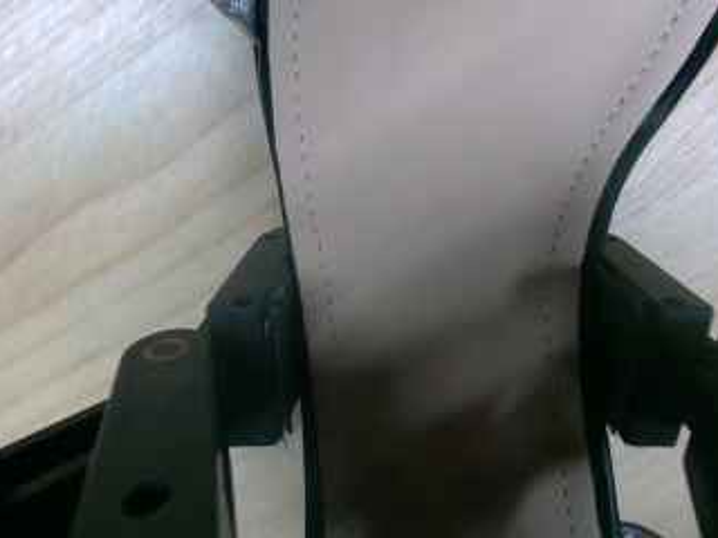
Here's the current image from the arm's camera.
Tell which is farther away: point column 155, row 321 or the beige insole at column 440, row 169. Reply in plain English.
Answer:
Point column 155, row 321 is the more distant one.
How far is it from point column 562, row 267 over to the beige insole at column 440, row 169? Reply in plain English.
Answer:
Around 25 mm.
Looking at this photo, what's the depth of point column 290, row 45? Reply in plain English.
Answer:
Estimated at 70 mm.
